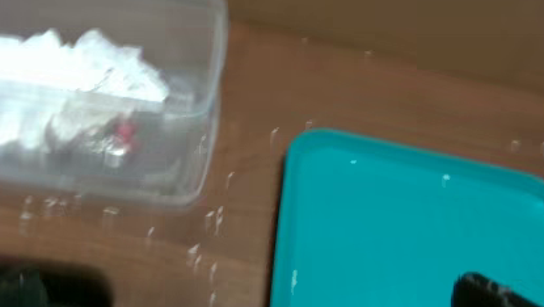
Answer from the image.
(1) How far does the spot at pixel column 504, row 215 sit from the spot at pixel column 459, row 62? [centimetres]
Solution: Approximately 27.2 centimetres
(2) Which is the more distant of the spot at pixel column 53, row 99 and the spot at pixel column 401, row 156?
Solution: The spot at pixel column 401, row 156
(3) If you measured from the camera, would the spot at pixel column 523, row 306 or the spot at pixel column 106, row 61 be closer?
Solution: The spot at pixel column 523, row 306
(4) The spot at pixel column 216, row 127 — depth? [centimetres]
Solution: Approximately 43.4 centimetres
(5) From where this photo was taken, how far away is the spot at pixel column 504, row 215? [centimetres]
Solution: Approximately 43.6 centimetres
